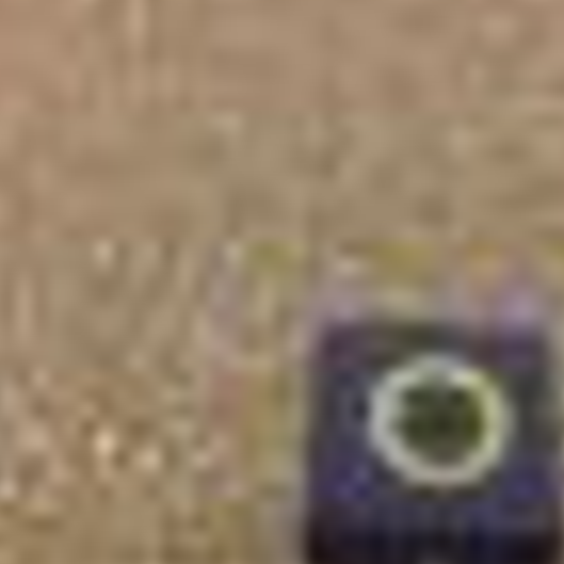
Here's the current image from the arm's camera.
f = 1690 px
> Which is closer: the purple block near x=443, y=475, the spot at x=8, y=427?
The purple block near x=443, y=475 is closer to the camera.
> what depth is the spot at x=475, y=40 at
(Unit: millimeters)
The spot at x=475, y=40 sits about 332 mm away.
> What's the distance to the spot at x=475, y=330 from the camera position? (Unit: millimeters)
Somewhere near 238 mm.
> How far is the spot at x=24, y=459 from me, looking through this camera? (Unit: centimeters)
The camera is 26.7 cm from the spot at x=24, y=459.
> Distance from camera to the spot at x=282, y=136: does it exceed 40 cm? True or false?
false
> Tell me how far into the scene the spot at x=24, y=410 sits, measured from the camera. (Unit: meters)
About 0.274 m from the camera.
